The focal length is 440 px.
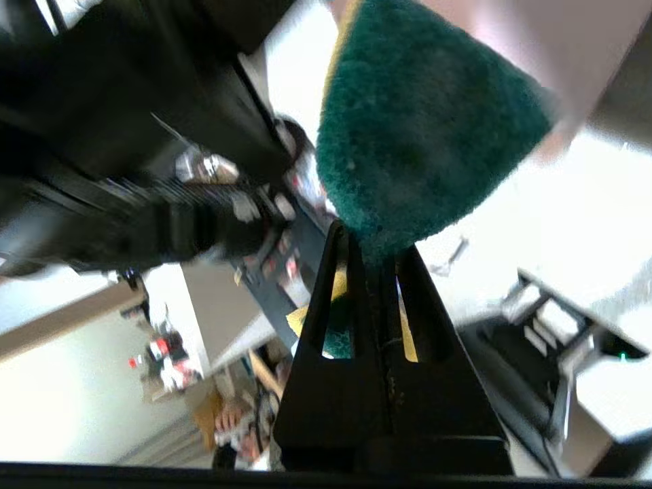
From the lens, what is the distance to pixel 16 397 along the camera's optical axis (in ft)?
10.828

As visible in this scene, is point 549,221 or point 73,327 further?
point 73,327

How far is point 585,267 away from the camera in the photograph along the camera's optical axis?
0.780 ft

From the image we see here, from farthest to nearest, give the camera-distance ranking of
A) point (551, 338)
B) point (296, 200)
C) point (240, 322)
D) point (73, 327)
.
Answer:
1. point (73, 327)
2. point (240, 322)
3. point (551, 338)
4. point (296, 200)

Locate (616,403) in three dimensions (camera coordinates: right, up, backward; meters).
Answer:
(0.648, -0.356, -0.968)

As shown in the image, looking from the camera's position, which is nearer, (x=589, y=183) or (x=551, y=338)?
(x=589, y=183)

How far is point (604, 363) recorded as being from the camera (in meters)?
0.961

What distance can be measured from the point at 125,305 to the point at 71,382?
78.5 centimetres

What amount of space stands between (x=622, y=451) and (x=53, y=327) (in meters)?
3.685

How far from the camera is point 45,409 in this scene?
345.6cm

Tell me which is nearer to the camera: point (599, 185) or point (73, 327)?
point (599, 185)

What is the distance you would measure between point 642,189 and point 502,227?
3.19 inches

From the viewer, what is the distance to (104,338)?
353.7cm

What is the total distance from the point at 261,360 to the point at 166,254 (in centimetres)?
158.7

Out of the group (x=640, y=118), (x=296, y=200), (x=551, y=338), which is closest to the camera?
(x=640, y=118)

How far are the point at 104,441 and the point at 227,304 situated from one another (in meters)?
3.215

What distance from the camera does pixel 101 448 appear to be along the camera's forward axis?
3902mm

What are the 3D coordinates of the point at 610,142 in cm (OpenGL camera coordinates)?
(13.2, 4.8, -20.2)

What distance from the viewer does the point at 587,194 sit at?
0.221 metres

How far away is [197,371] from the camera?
1.688 meters

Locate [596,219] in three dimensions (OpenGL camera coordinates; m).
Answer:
(0.138, 0.013, -0.223)

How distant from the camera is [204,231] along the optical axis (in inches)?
19.16

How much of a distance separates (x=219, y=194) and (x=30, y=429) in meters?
4.003
